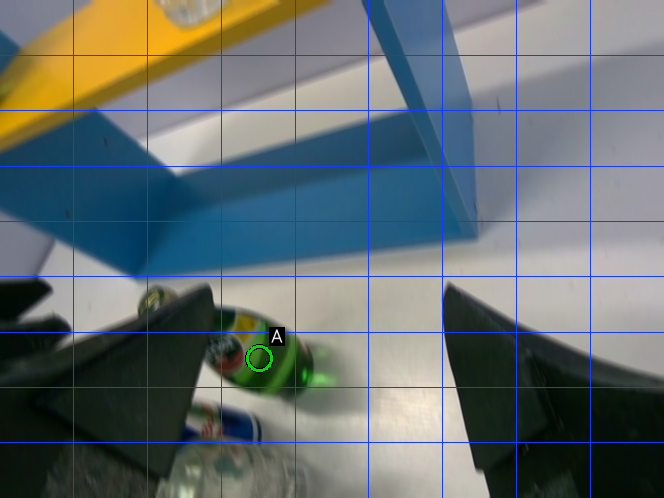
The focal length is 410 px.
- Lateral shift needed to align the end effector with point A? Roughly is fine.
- left 0.06 meters
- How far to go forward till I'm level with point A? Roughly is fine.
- 0.07 meters
